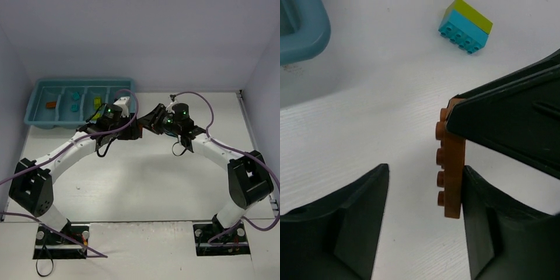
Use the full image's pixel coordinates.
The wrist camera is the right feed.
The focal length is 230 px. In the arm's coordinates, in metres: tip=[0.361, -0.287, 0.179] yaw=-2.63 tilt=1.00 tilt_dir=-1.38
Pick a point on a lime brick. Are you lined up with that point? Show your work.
Lime brick: pixel (472, 16)
Where the gripper would land if lowered vertically: (423, 169)
Gap right in the image: about 0.120 m
Gap up in the image: about 0.198 m
Image right, in the arm's axes = (cos(yaw), sin(yaw)) = (cos(-2.63), sin(-2.63)) = (-0.872, -0.490)
Image up, in the arm's axes = (-sin(yaw), cos(yaw)) = (0.490, -0.872)
Move = gap right * image right + gap up * image up = 0.120 * (-0.872, -0.490) + 0.198 * (0.490, -0.872) = (-0.008, -0.231) m
Target = tip + move = (0.361, -0.287) + (-0.008, -0.231) = (0.353, -0.518) m
Length of the move = sqrt((-0.008)^2 + (-0.231)^2) = 0.231 m
Lined up (within 0.02 m)? 0.231 >= 0.02, so no
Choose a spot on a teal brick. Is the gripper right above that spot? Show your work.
Teal brick: pixel (461, 34)
Where the gripper would land if lowered vertically: (423, 169)
Gap right in the image: about 0.105 m
Gap up in the image: about 0.170 m
Image right, in the arm's axes = (cos(yaw), sin(yaw)) = (cos(-2.63), sin(-2.63)) = (-0.872, -0.490)
Image up, in the arm's axes = (-sin(yaw), cos(yaw)) = (0.490, -0.872)
Move = gap right * image right + gap up * image up = 0.105 * (-0.872, -0.490) + 0.170 * (0.490, -0.872) = (-0.008, -0.200) m
Target = tip + move = (0.361, -0.287) + (-0.008, -0.200) = (0.353, -0.487) m
Length of the move = sqrt((-0.008)^2 + (-0.200)^2) = 0.200 m
Lined up (within 0.02 m)? 0.200 >= 0.02, so no
